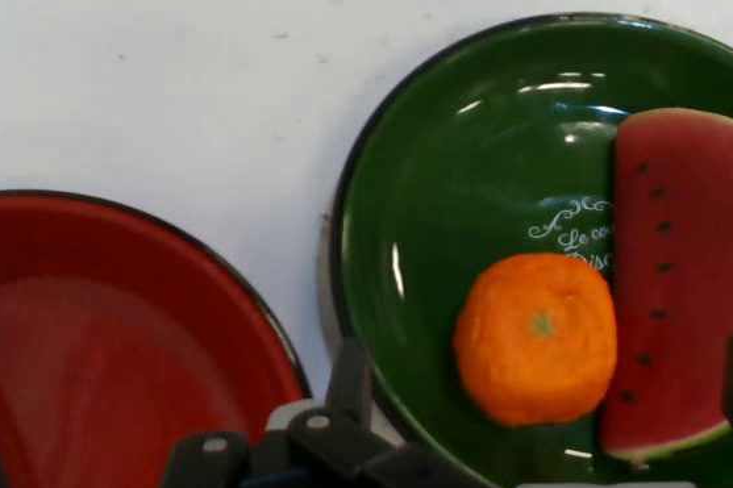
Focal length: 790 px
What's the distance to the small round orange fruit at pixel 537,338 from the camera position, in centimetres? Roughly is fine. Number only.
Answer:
28
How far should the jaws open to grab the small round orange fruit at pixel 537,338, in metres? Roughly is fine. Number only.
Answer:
0.06
